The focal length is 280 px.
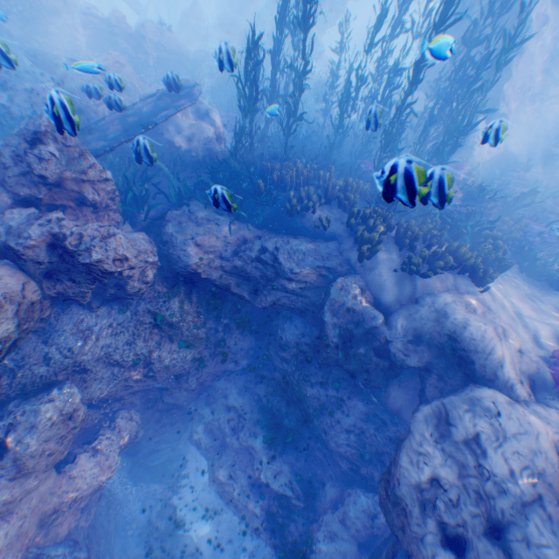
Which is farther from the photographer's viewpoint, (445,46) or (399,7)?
(399,7)

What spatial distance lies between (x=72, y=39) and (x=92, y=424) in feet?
67.1

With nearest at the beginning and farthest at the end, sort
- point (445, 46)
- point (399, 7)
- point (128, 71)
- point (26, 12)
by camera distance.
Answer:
point (445, 46) < point (399, 7) < point (128, 71) < point (26, 12)

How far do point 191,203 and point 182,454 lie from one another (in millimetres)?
11057

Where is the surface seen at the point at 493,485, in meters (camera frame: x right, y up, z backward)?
(3.42, -3.28, -4.46)

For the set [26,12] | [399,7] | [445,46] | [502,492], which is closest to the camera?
[502,492]

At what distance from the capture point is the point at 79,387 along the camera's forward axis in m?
6.12

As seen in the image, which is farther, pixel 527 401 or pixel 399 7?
pixel 399 7

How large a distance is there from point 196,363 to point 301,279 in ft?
12.6

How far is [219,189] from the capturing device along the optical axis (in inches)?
177

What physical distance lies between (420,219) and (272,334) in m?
5.82

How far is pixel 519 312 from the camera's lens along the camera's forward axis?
728cm

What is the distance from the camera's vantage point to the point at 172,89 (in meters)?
8.12

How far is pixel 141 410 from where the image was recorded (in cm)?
814

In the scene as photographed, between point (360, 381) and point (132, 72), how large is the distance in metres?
16.2

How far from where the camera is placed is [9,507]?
4770mm

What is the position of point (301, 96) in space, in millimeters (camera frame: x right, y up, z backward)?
(2037, 16735, -25562)

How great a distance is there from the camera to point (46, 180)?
16.9ft

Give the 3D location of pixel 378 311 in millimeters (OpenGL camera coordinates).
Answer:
(2447, -787, -6898)

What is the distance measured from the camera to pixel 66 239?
4.73 meters

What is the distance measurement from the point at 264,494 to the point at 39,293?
8.24m

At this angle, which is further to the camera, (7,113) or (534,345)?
(7,113)

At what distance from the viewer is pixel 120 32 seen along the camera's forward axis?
632 inches
